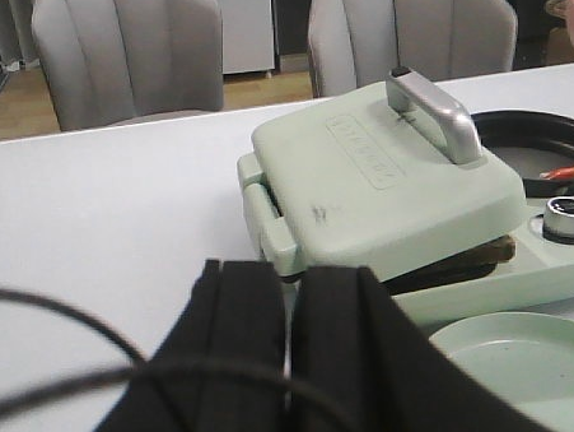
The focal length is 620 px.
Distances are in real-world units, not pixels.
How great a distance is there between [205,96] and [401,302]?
1399 mm

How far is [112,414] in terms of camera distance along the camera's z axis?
7.4 cm

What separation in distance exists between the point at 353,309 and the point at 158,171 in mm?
695

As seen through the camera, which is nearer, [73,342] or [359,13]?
[73,342]

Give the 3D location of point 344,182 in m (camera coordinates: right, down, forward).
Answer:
(0.045, -0.026, 0.484)

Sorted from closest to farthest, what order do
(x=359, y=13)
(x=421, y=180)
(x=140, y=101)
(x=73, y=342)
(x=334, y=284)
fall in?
(x=334, y=284)
(x=421, y=180)
(x=73, y=342)
(x=359, y=13)
(x=140, y=101)

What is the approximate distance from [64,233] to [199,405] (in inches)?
24.44

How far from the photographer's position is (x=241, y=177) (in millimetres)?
578

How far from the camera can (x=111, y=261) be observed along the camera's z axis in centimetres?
60.8

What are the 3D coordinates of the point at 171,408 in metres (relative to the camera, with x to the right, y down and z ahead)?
(-0.013, 0.021, 0.073)

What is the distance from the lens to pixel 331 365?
0.088m

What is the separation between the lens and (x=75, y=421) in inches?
17.52

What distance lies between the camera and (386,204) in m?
0.447

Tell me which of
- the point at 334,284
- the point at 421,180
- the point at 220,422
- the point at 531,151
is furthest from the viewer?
the point at 531,151

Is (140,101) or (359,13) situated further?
(140,101)

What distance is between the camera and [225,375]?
0.078 m

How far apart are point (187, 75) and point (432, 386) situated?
1726mm

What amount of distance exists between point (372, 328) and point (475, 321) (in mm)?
400

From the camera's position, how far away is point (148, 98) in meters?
1.757

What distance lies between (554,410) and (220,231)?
1.141ft

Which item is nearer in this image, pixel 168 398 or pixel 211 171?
pixel 168 398

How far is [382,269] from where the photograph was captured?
1.401ft

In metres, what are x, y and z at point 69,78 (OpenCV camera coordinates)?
(-0.546, -0.345, 1.557)
